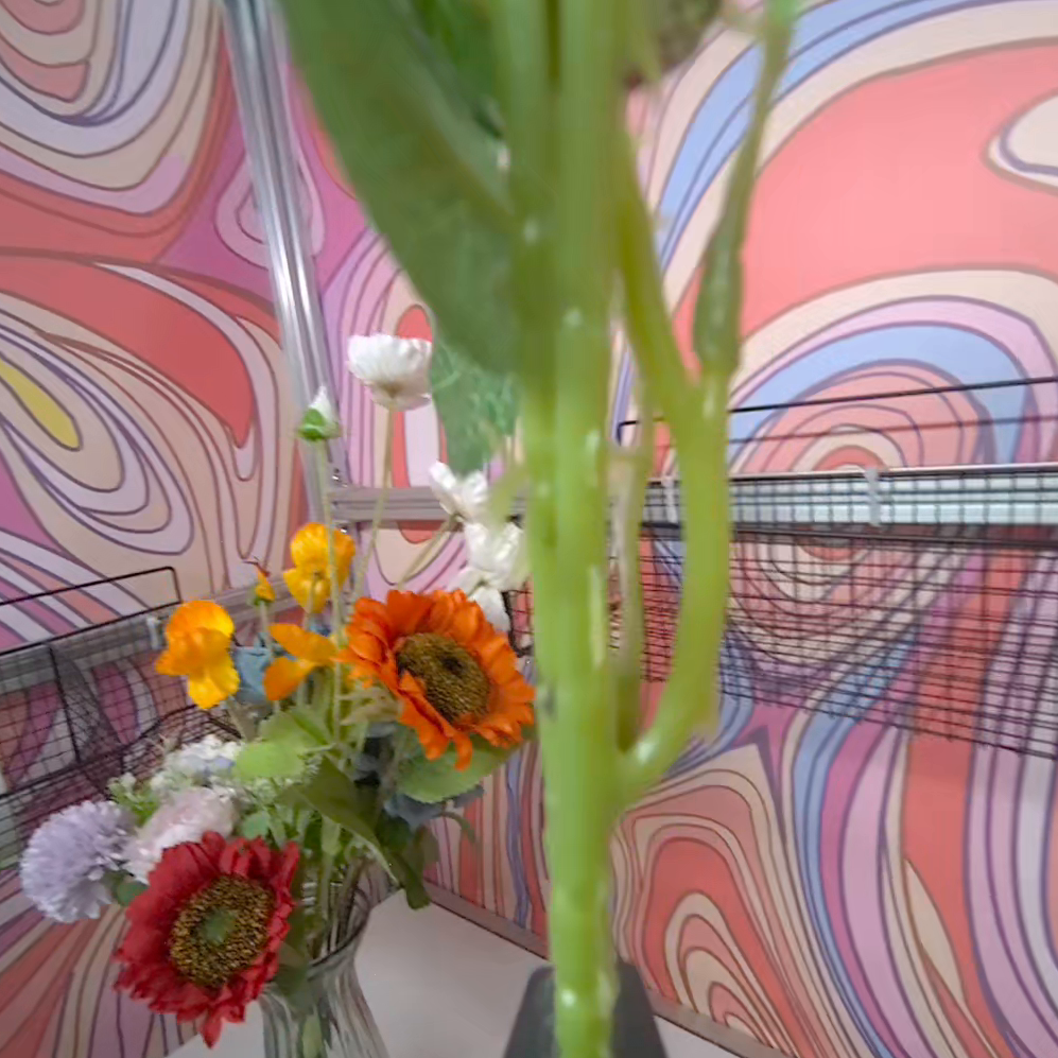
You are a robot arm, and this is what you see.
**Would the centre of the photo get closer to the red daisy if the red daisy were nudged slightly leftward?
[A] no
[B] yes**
[A] no

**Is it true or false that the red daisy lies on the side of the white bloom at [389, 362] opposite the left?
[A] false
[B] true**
[A] false

